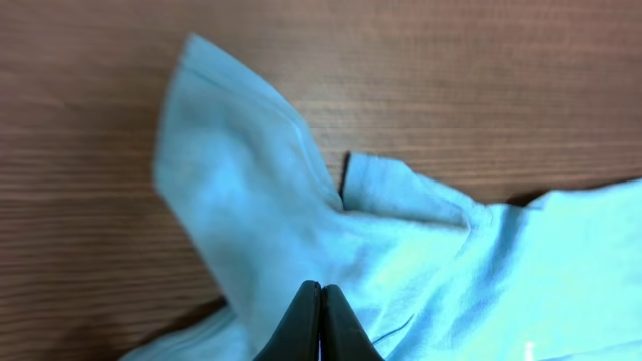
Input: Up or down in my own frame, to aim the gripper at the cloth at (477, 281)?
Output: down
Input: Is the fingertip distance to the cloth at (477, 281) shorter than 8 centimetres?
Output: nope
